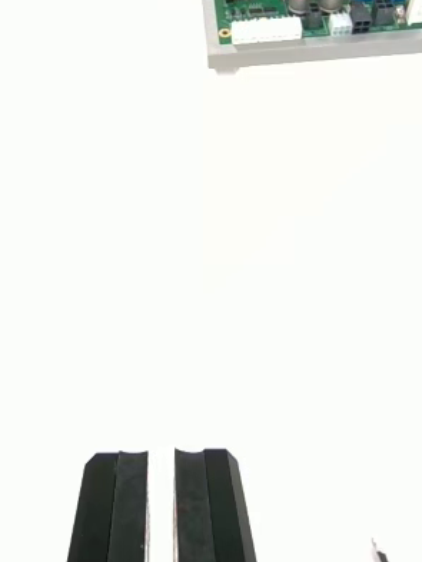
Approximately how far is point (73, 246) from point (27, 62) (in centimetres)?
26.2

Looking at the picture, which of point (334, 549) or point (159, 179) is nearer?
point (334, 549)

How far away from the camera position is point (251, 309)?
1.599 feet

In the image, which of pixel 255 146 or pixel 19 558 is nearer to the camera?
pixel 19 558

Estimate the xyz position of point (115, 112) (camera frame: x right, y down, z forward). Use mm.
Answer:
(-103, -183, 586)

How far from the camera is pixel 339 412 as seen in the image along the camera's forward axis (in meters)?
0.45

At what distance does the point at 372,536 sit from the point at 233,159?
34.0 cm

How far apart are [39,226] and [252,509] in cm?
30.6

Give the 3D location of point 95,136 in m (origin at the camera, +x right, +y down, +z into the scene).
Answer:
(-0.122, -0.152, 0.572)

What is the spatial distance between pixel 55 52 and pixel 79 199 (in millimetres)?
217

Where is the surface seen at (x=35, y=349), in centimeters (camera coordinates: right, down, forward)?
(-14.8, 5.7, 47.4)

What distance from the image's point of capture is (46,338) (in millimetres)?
478

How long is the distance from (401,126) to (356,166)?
7.2cm

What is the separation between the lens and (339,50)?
0.42m

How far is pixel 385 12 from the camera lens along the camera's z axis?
1.379 feet

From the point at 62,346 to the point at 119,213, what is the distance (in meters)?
0.14

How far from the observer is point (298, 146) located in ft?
1.84

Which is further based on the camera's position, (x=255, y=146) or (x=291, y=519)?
(x=255, y=146)

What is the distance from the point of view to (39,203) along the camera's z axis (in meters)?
0.54

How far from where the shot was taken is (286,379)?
1.512 feet

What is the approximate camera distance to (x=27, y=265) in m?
0.51
